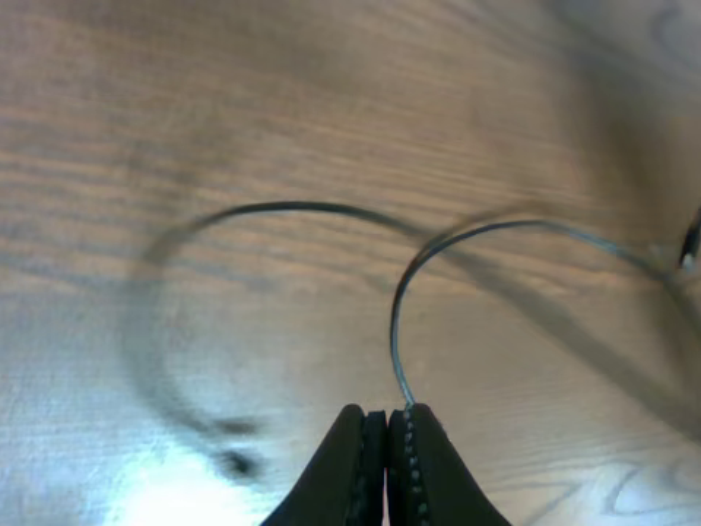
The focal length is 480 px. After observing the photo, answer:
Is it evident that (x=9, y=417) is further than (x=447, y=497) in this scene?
Yes

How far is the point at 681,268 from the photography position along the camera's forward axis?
0.47 metres

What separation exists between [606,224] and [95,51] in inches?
16.33

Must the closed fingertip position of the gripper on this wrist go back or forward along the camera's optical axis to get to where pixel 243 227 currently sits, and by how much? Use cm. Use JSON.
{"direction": "forward", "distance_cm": 20.2}

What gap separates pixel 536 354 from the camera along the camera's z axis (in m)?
0.40

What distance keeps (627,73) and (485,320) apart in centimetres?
27.6

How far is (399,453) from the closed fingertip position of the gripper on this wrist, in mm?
15

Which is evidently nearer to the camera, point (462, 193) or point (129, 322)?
point (129, 322)

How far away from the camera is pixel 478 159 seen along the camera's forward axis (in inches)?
14.30

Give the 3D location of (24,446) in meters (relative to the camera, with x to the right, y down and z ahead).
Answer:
(-0.171, 0.096, 0.260)

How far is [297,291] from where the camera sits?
1.026ft

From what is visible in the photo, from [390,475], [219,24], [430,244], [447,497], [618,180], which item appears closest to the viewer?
[447,497]

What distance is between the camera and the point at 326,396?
1.066ft

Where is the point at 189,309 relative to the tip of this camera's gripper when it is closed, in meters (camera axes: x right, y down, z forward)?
(-0.101, -0.007, 0.193)

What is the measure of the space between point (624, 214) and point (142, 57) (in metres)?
0.41

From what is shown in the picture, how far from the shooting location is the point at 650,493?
18.68 inches

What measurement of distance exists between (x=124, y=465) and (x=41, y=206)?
15.0 centimetres

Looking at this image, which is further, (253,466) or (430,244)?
(430,244)

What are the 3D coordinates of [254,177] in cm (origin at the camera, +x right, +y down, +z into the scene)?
(-5.8, -5.3, 29.8)

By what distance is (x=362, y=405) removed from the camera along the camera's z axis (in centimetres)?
33.7

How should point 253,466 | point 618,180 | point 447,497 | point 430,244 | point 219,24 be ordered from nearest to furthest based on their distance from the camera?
point 447,497 → point 219,24 → point 253,466 → point 430,244 → point 618,180

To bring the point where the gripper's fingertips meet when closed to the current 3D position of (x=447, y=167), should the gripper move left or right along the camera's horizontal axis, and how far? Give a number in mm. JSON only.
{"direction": "right", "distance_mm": 67}

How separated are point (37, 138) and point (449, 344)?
0.950 ft

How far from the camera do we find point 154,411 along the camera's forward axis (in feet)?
0.93

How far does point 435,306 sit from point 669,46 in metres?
0.37

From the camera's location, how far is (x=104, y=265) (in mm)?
270

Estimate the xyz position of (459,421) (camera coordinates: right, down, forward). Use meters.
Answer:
(0.087, 0.126, 0.370)
